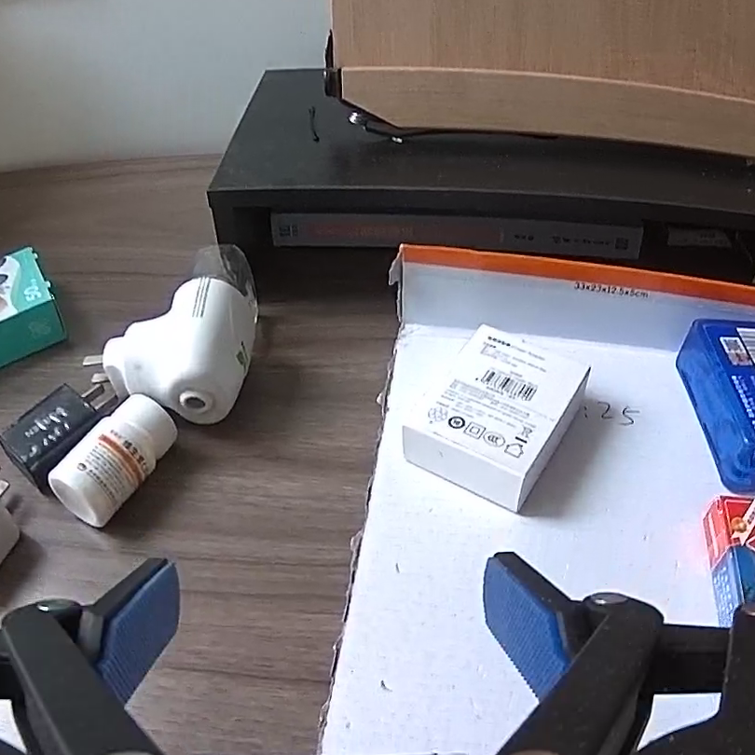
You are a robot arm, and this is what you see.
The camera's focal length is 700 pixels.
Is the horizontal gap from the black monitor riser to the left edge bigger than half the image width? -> Yes
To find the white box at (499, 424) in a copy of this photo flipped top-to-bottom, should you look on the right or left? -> Right
